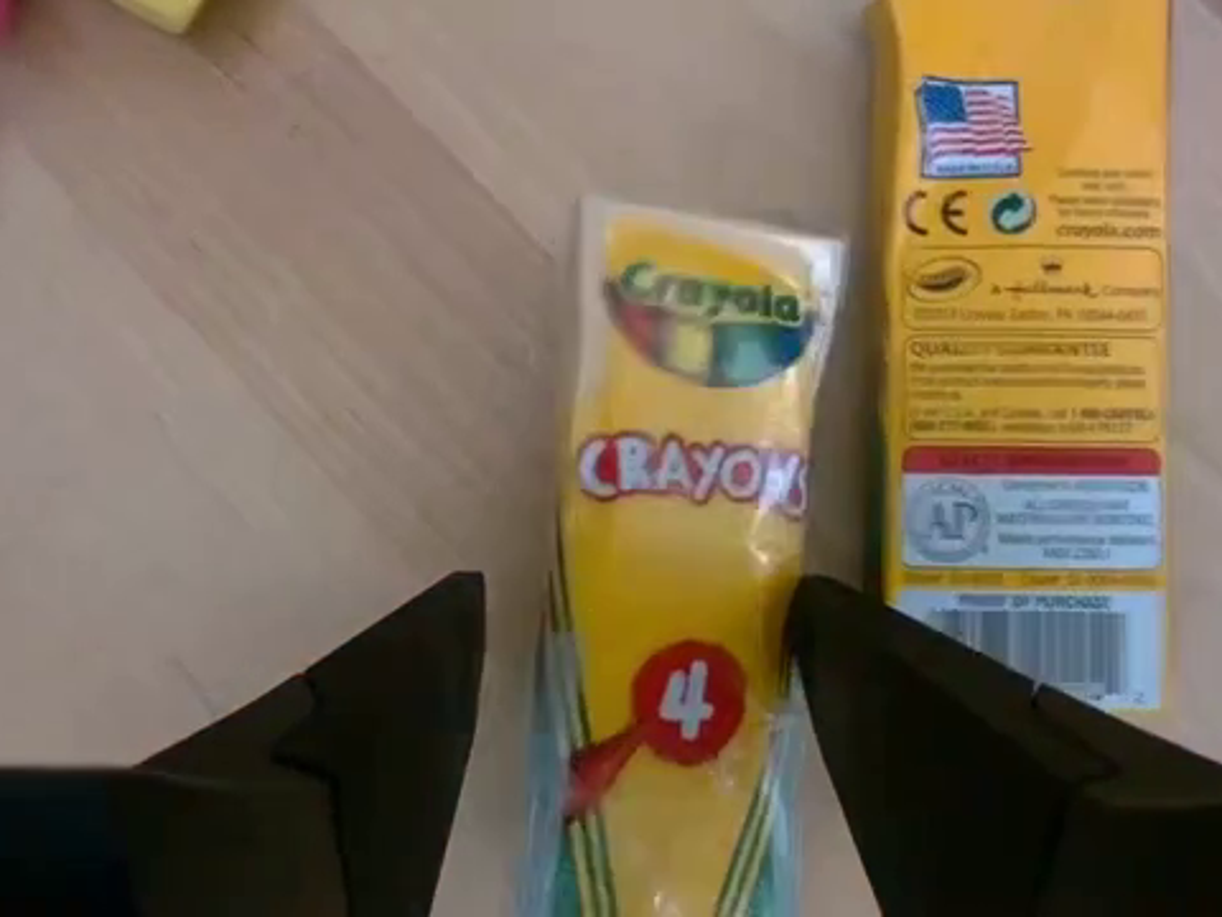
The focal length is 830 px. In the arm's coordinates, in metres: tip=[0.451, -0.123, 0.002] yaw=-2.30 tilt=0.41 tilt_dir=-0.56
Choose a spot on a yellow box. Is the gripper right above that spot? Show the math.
Yellow box: pixel (1019, 332)
Going straight down, the gripper lands at: (639, 611)
Gap right in the image ≈ 0.049 m
Gap up in the image ≈ 0.036 m
Image right, in the arm's axes = (cos(yaw), sin(yaw)) = (cos(-2.30), sin(-2.30)) = (-0.666, -0.746)
Image up, in the arm's axes = (-sin(yaw), cos(yaw)) = (0.746, -0.666)
Move = gap right × image right + gap up × image up = 0.049 × (-0.666, -0.746) + 0.036 × (0.746, -0.666) = (-0.006, -0.061) m
Target = tip + move = (0.451, -0.123) + (-0.006, -0.061) = (0.445, -0.184) m
Distance to move = √((-0.006)² + (-0.061)²) = 0.061 m
Lined up (within 0.02 m)? 0.061 ≥ 0.02, so no
